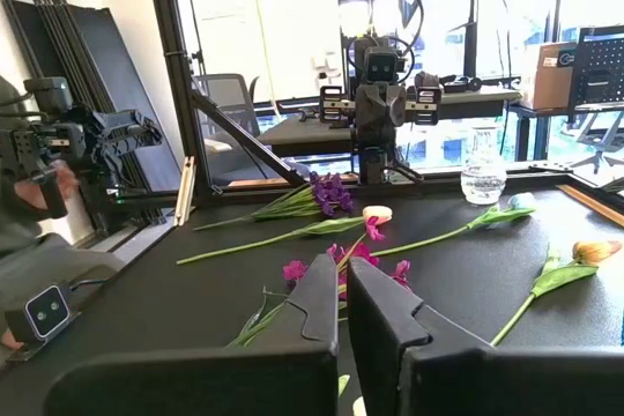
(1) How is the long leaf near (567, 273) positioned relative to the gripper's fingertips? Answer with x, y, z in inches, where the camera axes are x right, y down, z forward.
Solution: (10.4, 2.1, 11.8)
